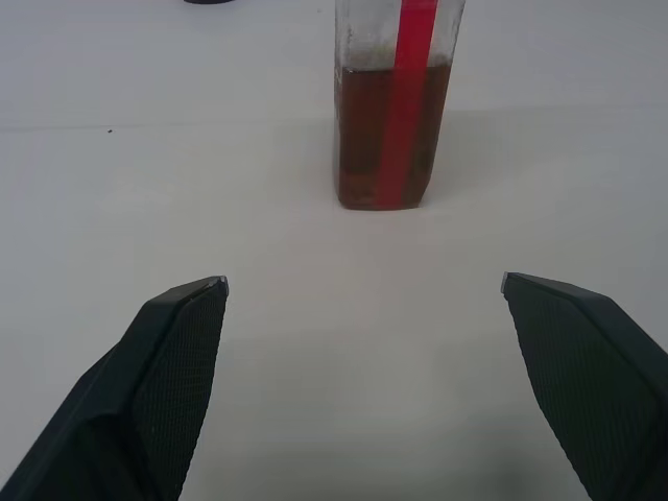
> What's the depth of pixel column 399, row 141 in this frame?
Roughly 16.8 cm.
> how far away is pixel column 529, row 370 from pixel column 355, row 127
Roughly 11.2 cm.
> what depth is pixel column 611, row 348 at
Roughly 6.6 cm.
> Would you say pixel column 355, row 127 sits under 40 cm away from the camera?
Yes.
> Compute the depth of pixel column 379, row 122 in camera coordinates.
Roughly 16.2 cm.
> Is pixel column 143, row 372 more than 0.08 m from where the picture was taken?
No.
